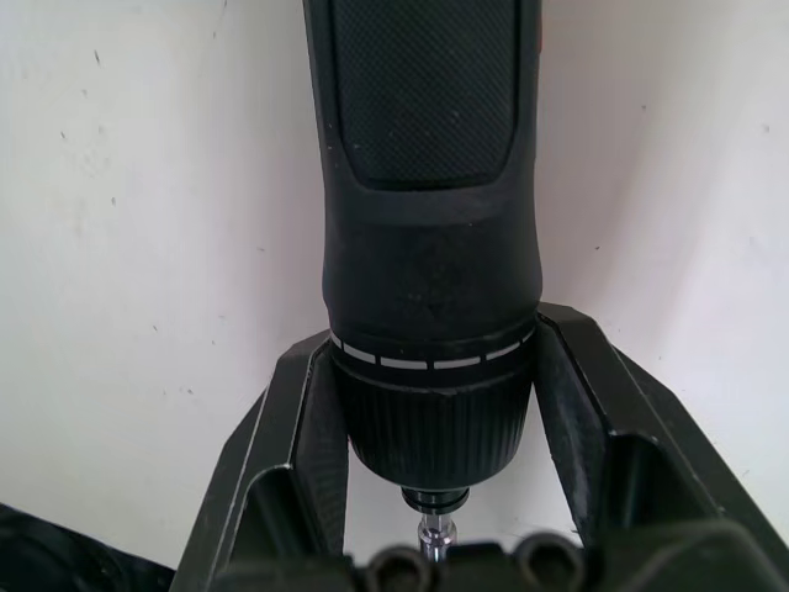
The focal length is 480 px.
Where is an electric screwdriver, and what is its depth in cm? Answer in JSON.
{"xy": [425, 83], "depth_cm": 6.2}
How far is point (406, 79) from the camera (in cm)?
6.2
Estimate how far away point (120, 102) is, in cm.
10.5
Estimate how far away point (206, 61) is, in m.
0.096
